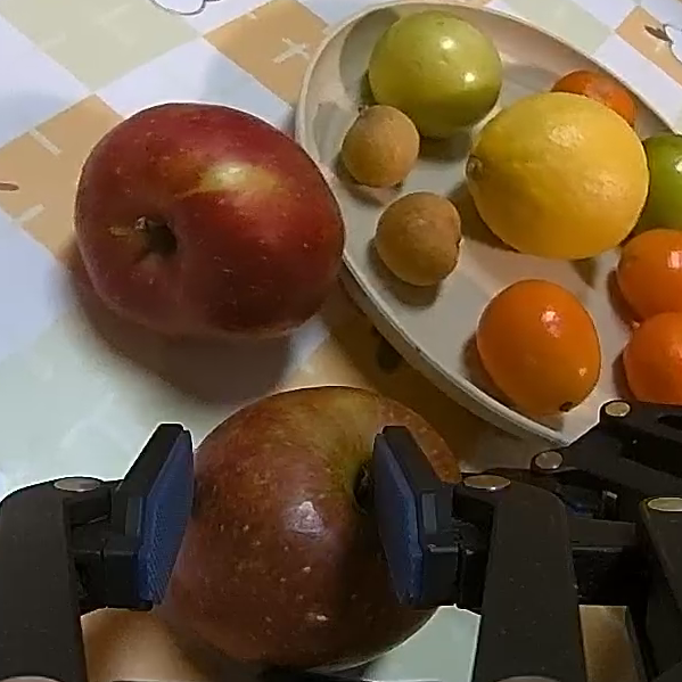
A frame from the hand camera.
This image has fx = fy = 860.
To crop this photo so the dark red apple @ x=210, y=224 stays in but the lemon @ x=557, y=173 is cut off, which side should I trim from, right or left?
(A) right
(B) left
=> A
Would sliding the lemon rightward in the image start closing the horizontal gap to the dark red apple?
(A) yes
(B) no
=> B
